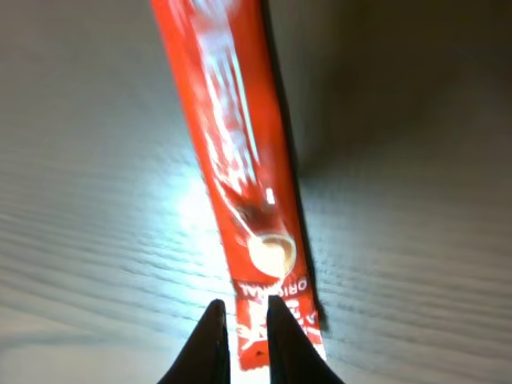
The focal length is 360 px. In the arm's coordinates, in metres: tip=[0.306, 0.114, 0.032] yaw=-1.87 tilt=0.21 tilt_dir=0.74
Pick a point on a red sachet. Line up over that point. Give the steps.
Red sachet: pixel (212, 29)
Going straight down, the gripper lands at: (255, 265)
Offset right in the image ≈ -0.012 m
Offset up in the image ≈ 0.077 m
Image right, in the arm's axes = (cos(yaw), sin(yaw)) = (cos(-1.87), sin(-1.87)) = (-0.295, -0.956)
Image up, in the arm's axes = (-sin(yaw), cos(yaw)) = (0.956, -0.295)
Move = offset right × image right + offset up × image up = -0.012 × (-0.295, -0.956) + 0.077 × (0.956, -0.295) = (0.077, -0.011) m
Goal = tip + move = (0.306, 0.114) + (0.077, -0.011) = (0.383, 0.103) m
Length of the move = √(0.077² + (-0.011)²) = 0.078 m
Lined up already (within 0.02 m)? 0.078 ≥ 0.02, so no
